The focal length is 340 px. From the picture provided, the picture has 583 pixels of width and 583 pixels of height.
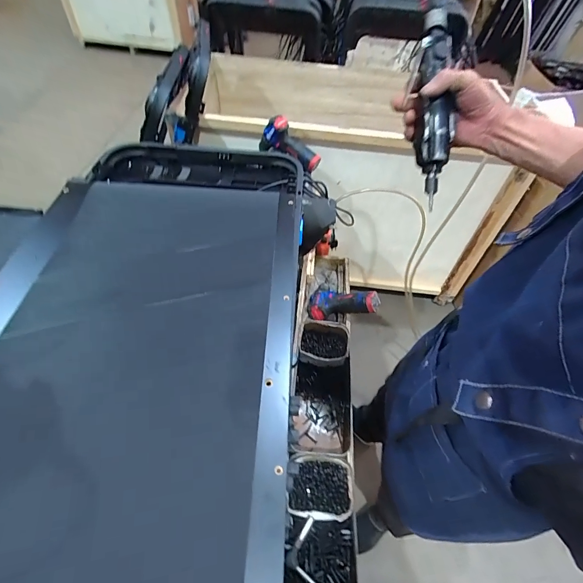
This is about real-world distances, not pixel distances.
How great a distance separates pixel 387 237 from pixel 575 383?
1.32 metres

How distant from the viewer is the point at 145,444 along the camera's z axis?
0.50 meters

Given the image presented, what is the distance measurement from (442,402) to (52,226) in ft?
2.38

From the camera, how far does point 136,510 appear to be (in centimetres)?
46.2

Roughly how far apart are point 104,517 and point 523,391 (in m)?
0.52

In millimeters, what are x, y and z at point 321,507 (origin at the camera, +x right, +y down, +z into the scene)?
(56, 396, 615)

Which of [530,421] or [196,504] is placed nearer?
[530,421]

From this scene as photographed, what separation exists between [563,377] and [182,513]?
1.598 ft

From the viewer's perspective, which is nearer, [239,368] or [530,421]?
[530,421]

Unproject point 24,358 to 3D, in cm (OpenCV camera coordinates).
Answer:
(-36.1, 9.1, 46.0)

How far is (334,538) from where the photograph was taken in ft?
1.94

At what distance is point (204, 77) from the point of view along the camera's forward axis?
1.11m

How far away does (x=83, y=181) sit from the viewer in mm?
731

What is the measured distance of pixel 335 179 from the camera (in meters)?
1.27

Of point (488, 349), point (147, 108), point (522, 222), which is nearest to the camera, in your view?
point (488, 349)

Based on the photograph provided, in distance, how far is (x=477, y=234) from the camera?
1.38 metres

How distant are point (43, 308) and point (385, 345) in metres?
1.35

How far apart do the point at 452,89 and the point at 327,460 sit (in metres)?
0.65

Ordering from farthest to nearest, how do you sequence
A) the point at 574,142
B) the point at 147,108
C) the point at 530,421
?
the point at 147,108, the point at 574,142, the point at 530,421

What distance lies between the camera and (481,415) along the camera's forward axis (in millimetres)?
263

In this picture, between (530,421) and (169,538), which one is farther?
(169,538)

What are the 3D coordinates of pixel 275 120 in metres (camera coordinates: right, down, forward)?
(-0.048, -0.528, 1.055)

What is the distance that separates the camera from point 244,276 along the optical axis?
578 mm
